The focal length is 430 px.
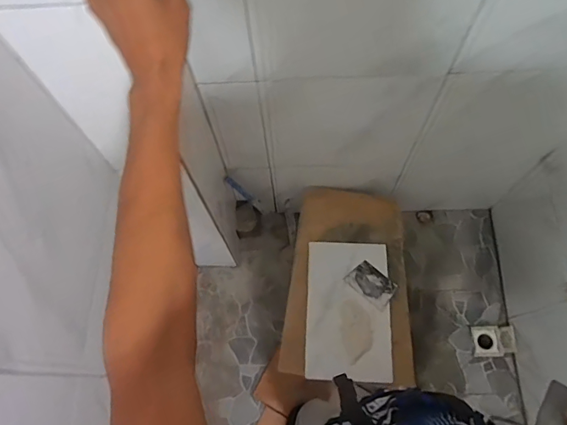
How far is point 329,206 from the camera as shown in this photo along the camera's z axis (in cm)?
130.5

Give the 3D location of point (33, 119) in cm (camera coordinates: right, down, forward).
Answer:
(-34.4, -12.8, 58.7)

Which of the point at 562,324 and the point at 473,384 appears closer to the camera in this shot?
the point at 562,324

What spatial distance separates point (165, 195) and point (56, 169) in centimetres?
36.2

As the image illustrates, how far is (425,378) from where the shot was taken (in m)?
1.350

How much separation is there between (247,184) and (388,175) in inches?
16.51

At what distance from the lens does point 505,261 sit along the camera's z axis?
4.620 ft

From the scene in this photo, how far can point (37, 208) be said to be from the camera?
0.588 m

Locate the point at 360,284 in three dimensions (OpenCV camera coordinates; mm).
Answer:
(216, 203, 1211)

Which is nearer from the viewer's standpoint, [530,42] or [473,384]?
[530,42]

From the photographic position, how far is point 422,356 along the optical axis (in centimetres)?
137.7

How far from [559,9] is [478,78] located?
0.831 ft

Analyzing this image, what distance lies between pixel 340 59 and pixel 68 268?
614 millimetres

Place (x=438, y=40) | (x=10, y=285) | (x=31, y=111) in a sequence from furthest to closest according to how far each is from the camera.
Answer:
(x=438, y=40), (x=31, y=111), (x=10, y=285)

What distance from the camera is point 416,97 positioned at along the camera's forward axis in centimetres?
97.2

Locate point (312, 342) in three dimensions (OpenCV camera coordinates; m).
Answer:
(0.077, 0.353, 1.161)

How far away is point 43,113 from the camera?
0.606 metres

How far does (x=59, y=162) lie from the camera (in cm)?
64.2

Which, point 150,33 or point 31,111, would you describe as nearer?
point 150,33

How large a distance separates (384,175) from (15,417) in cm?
101.7

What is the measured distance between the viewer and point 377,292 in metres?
1.204

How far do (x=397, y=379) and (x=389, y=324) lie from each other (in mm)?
139

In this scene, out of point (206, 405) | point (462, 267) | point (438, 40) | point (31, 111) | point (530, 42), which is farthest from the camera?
point (462, 267)
